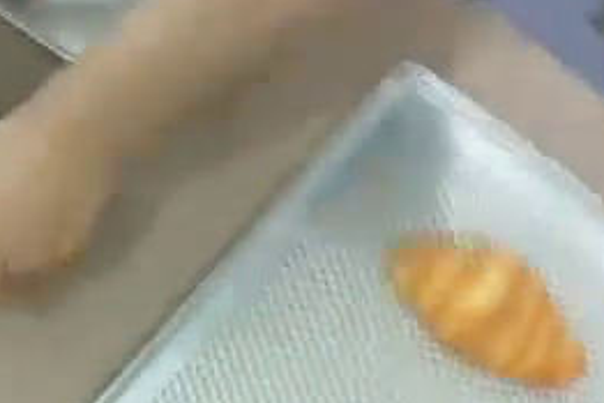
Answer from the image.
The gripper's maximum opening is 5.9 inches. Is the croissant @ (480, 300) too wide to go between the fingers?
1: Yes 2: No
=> 2
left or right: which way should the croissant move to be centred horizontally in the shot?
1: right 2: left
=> 2
